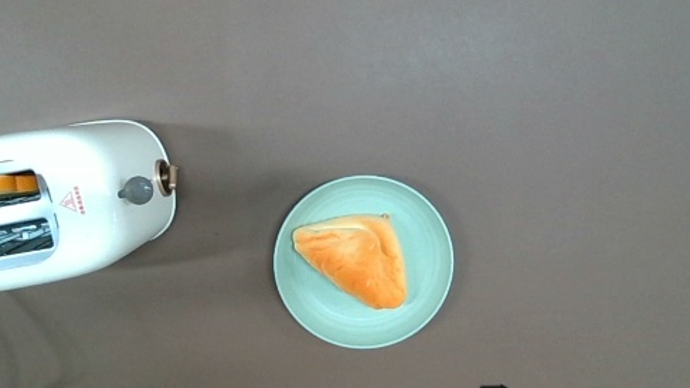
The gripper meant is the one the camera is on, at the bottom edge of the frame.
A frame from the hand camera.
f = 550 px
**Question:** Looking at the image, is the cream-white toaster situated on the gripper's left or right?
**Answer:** Left

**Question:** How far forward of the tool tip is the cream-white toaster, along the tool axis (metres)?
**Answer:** Approximately 0.301 meters

